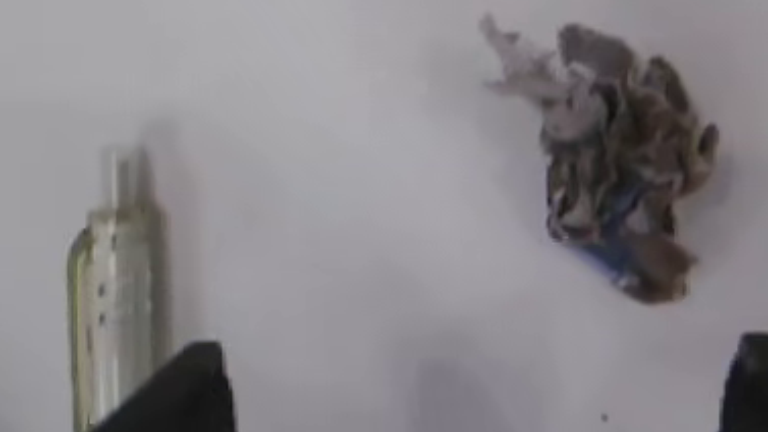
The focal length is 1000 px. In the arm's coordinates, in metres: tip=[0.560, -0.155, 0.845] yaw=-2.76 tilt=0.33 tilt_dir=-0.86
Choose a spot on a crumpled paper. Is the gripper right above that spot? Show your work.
Crumpled paper: pixel (618, 153)
Spot straight below the gripper: (501, 261)
Offset right in the picture ≈ 0.019 m
Offset up in the picture ≈ 0.021 m
Picture right, in the arm's axes = (cos(yaw), sin(yaw)) = (cos(-2.76), sin(-2.76)) = (-0.928, -0.372)
Picture up, in the arm's axes = (-sin(yaw), cos(yaw)) = (0.372, -0.928)
Move = offset right · picture right + offset up · picture up = 0.019 · (-0.928, -0.372) + 0.021 · (0.372, -0.928) = (-0.010, -0.027) m
Target = tip + move = (0.560, -0.155) + (-0.010, -0.027) = (0.550, -0.182) m
Distance to move = √((-0.010)² + (-0.027)²) = 0.029 m
Lined up (within 0.02 m)? 0.029 ≥ 0.02, so no
